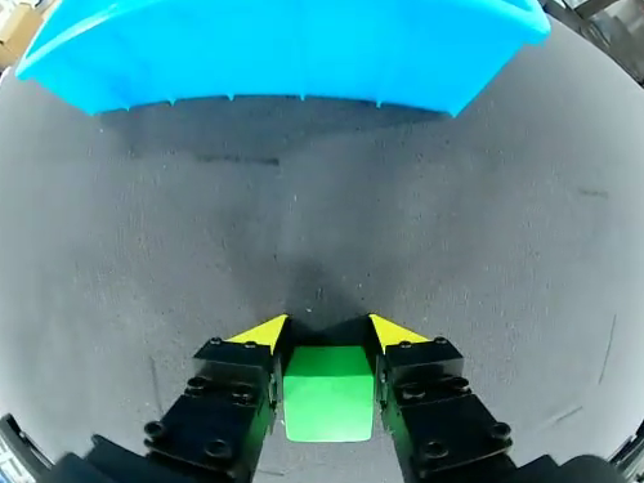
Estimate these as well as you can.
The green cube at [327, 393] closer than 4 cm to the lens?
No.
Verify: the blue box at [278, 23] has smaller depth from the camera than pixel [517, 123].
Yes.
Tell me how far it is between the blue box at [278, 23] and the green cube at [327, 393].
11.6 cm.
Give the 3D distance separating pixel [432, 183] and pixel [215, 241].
9.1 cm.
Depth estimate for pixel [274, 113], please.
10.6 cm.
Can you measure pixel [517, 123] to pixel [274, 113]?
12.1 cm.
